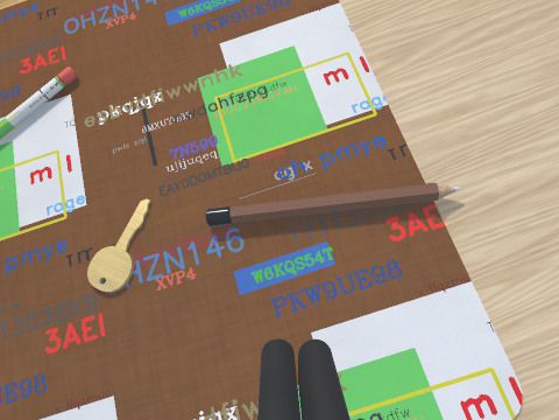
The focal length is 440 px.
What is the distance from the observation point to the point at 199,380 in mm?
236

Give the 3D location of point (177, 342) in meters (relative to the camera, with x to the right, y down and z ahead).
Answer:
(-0.056, 0.073, 0.244)

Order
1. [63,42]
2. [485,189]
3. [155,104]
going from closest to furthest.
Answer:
[485,189] → [155,104] → [63,42]

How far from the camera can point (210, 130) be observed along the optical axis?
0.289m

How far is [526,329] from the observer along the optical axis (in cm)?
22.7

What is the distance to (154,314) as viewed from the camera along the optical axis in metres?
0.251

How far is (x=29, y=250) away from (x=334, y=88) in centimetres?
21.9

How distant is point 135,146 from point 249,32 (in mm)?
113

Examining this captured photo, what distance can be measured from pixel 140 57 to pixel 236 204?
0.138 metres

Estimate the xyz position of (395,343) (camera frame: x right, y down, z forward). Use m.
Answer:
(0.060, 0.069, 0.230)

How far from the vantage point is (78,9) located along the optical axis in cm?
34.2

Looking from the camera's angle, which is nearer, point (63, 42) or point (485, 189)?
point (485, 189)

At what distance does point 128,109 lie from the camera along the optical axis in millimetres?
303

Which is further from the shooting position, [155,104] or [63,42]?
[63,42]

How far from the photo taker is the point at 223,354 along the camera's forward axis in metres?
0.239

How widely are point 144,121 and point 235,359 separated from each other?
16.6 cm

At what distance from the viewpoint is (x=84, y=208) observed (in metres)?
0.280
